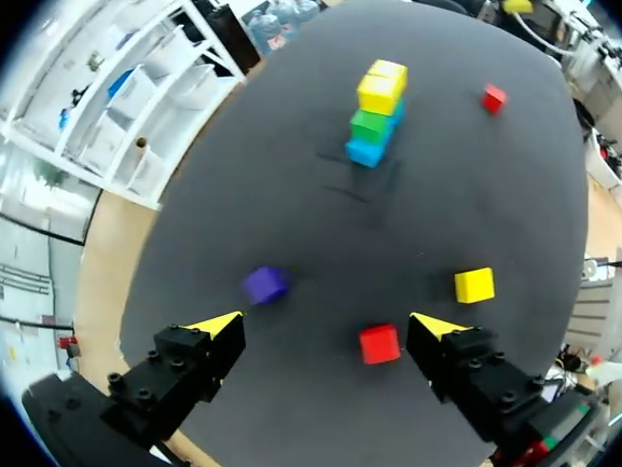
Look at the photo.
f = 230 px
- Measure the straight-line distance from pixel (242,327) to pixel (318,118). (in centimeters)
- About 29.5 cm, straight-line.
- Is pixel (318,118) at a shallower depth than pixel (134,235)?
- yes
- How far does the camera sit from pixel (335,404)? (in centimeters)
- The depth is 20.5 cm.
- Which is at a greater distance from the camera, pixel (242,327) or pixel (505,203)?
- Pixel (505,203).
- For this image, determine the depth of pixel (402,388). (in centimeters)
- Roughly 19.0 cm from the viewpoint.
- How far back from the lens is pixel (288,323)? (in centimeters)
- About 24.4 cm.
- How much distance lies between pixel (335,404) and pixel (402,388), point to point? (in centimeters)
- Somewhere around 7.8 cm.
